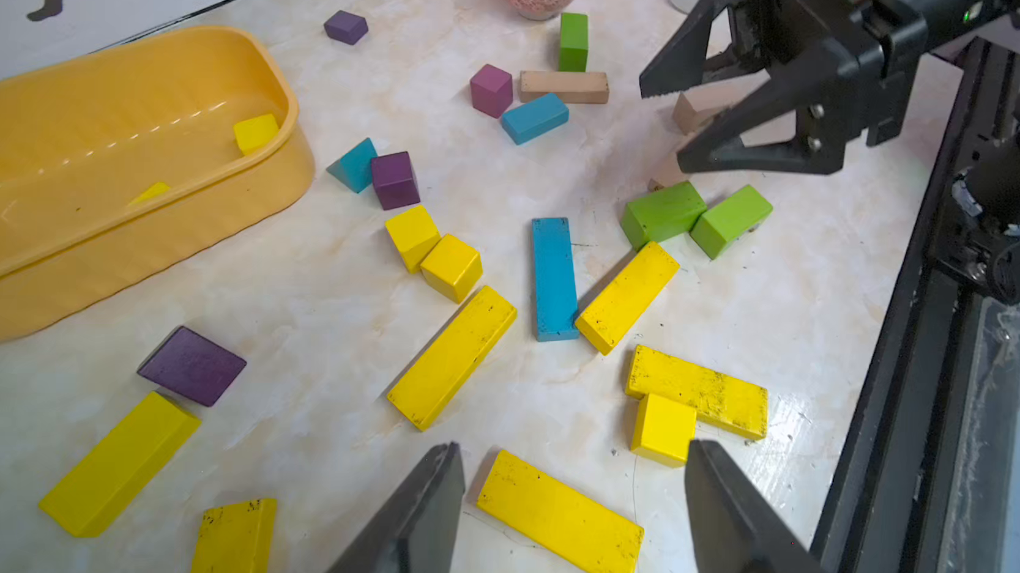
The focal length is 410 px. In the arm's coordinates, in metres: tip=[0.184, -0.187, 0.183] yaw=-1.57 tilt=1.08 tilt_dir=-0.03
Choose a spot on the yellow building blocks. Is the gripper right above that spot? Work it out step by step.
Yellow building blocks: pixel (561, 518)
Where the gripper would land: (553, 508)
Offset right in the picture ≈ 0.004 m
Offset up in the picture ≈ -0.005 m
Picture right, in the arm's axes = (cos(yaw), sin(yaw)) = (cos(-1.57), sin(-1.57)) = (0.001, -1.000)
Picture up, in the arm's axes = (-sin(yaw), cos(yaw)) = (1.000, 0.001)
Move = offset right × picture right + offset up × picture up = 0.004 × (0.001, -1.000) + (-0.005) × (1.000, 0.001) = (-0.005, -0.004) m
New position = tip + move = (0.184, -0.187) + (-0.005, -0.004) = (0.179, -0.191) m
Length of the move = √((-0.005)² + (-0.004)²) = 0.006 m
Lined up (within 0.02 m)? 0.006 < 0.02, so yes
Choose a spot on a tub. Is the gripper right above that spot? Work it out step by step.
Tub: pixel (136, 240)
Where the gripper would land: (553, 508)
Offset right in the picture ≈ -0.266 m
Offset up in the picture ≈ 0.130 m
Picture right, in the arm's axes = (cos(yaw), sin(yaw)) = (cos(-1.57), sin(-1.57)) = (0.001, -1.000)
Picture up, in the arm's axes = (-sin(yaw), cos(yaw)) = (1.000, 0.001)
Move = offset right × picture right + offset up × picture up = -0.266 × (0.001, -1.000) + 0.130 × (1.000, 0.001) = (0.130, 0.266) m
New position = tip + move = (0.184, -0.187) + (0.130, 0.266) = (0.314, 0.079) m
Length of the move = √(0.130² + 0.266²) = 0.296 m
Lined up (within 0.02 m)? 0.296 ≥ 0.02, so no
